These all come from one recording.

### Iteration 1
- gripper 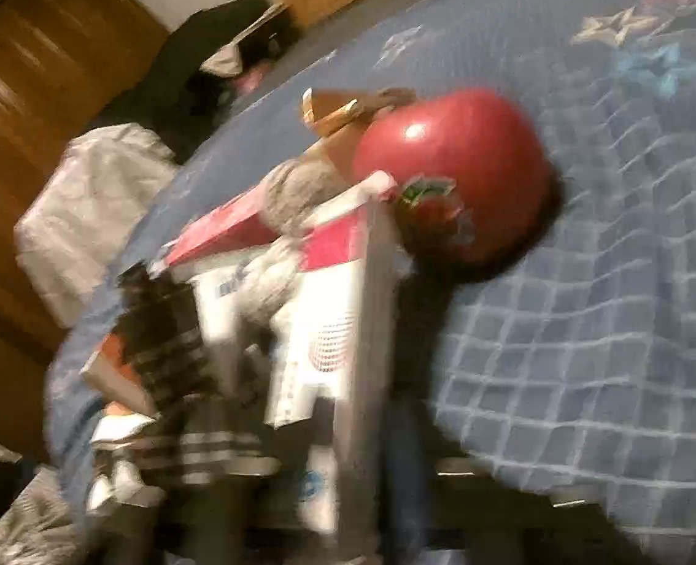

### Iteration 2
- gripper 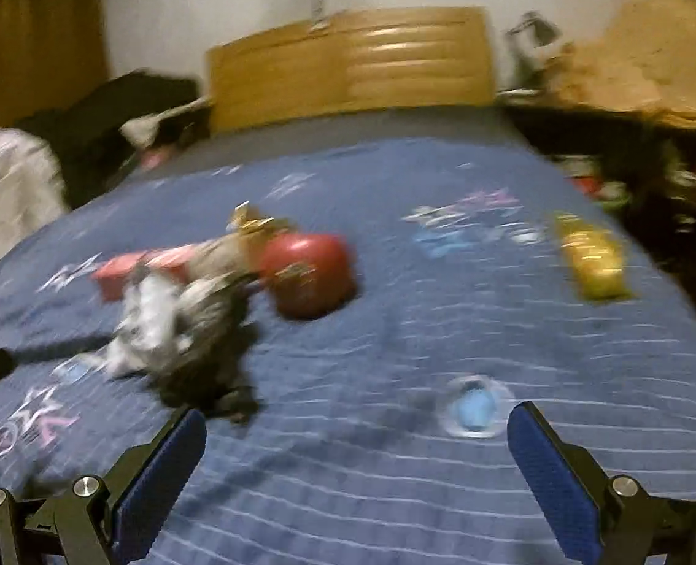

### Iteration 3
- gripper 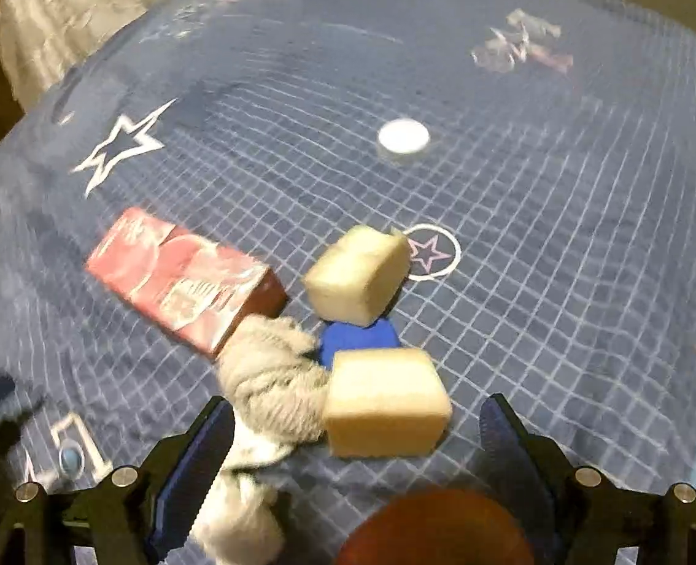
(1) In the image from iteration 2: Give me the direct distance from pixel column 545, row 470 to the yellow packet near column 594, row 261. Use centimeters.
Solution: Roughly 24.2 cm
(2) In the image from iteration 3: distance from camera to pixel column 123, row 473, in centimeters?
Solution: Roughly 7.0 cm
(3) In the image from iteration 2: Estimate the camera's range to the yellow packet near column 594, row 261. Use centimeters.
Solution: Roughly 25.7 cm
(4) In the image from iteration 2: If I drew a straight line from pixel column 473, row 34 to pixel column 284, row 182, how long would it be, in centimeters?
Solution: Roughly 143.0 cm
